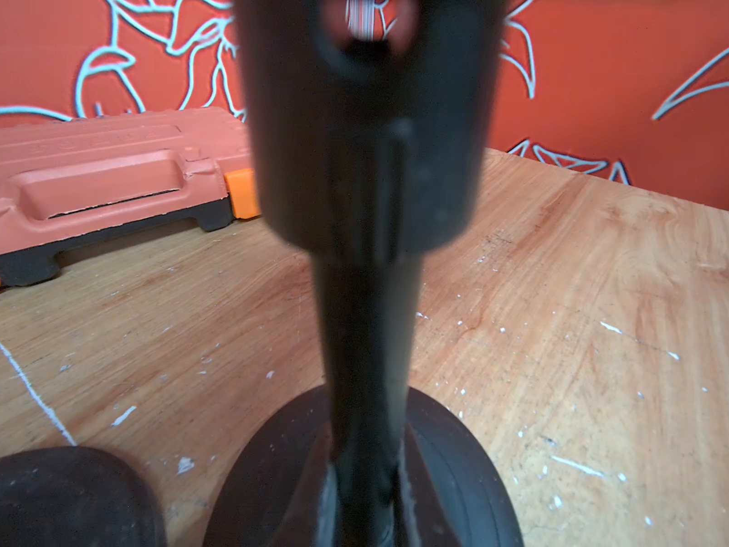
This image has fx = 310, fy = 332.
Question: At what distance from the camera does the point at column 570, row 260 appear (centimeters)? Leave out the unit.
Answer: 26.7

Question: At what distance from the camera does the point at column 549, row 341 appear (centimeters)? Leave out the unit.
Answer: 19.7

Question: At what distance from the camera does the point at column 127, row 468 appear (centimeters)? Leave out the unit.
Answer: 12.3

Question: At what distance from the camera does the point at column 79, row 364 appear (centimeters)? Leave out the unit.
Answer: 17.1

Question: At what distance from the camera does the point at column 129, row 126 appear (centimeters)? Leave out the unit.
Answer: 30.0

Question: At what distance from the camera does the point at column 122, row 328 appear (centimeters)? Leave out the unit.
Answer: 19.0

